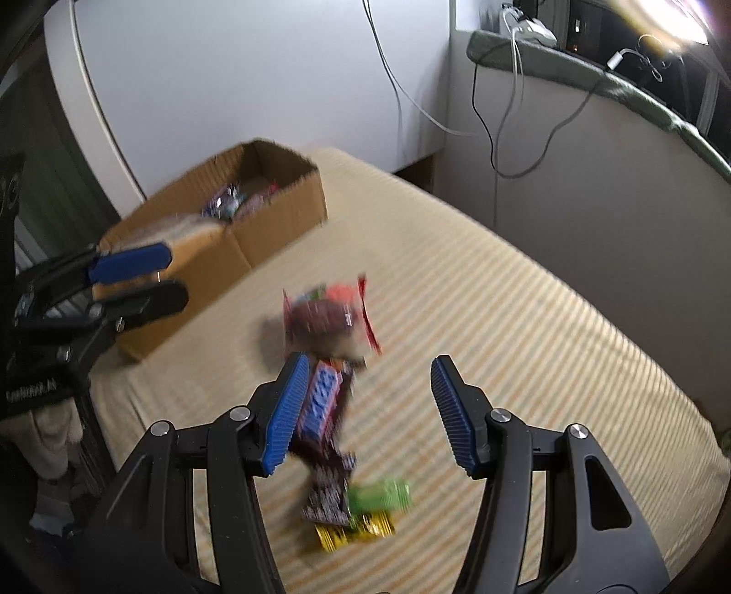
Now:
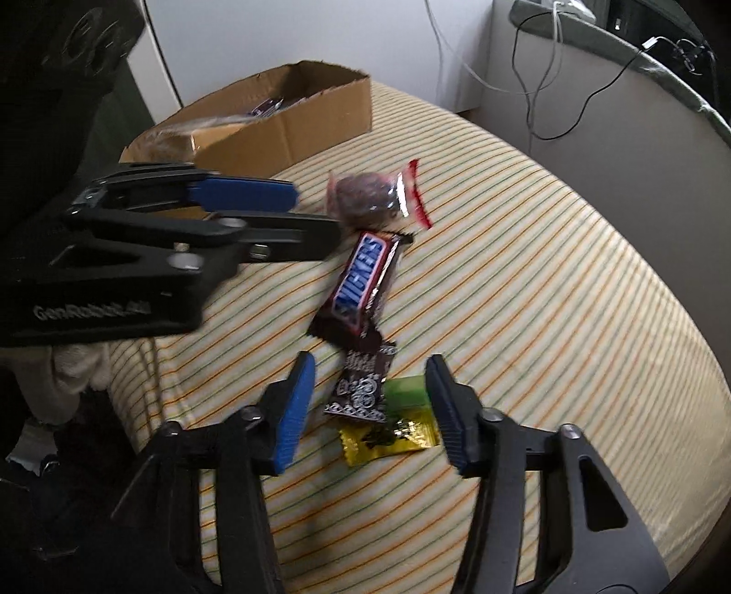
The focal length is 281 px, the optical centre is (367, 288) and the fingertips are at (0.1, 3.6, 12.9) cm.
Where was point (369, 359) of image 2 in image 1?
[332, 473]
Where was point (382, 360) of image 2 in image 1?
[342, 475]
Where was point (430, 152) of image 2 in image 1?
[385, 245]
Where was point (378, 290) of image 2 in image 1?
[335, 415]
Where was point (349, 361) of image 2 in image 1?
[316, 475]
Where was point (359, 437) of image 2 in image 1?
[330, 532]
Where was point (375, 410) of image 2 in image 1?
[341, 515]
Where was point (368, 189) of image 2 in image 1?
[321, 312]
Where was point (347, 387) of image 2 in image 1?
[317, 497]
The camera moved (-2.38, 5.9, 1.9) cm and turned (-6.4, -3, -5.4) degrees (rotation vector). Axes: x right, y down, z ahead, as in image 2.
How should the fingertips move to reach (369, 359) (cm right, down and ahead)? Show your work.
Match in image 1: (332, 473)
Lens distortion: too large to triangulate
Depth ~ 13.5 cm
Right of the camera = (x - centre x) * depth / focal length = (369 - 367) * 13.5 / 281 = 0.1 cm
Down from the camera = (y - centre y) * depth / focal length = (359 - 288) * 13.5 / 281 = 3.4 cm
Offset = (right, down, depth) - fingertips = (0.1, 3.4, 13.5) - (0.1, 3.6, 12.9) = (0.0, -0.2, 0.6) cm
Between the fingers? maybe
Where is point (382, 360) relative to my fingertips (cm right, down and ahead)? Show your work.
Match in image 1: (342, 475)
Lens distortion: too large to triangulate
Depth ~ 13.5 cm
Right of the camera = (x - centre x) * depth / focal length = (382 - 367) * 13.5 / 281 = 0.7 cm
Down from the camera = (y - centre y) * depth / focal length = (360 - 288) * 13.5 / 281 = 3.5 cm
Offset = (right, down, depth) - fingertips = (0.7, 3.5, 13.5) - (0.1, 3.6, 12.9) = (0.6, -0.1, 0.6) cm
Between the fingers? maybe
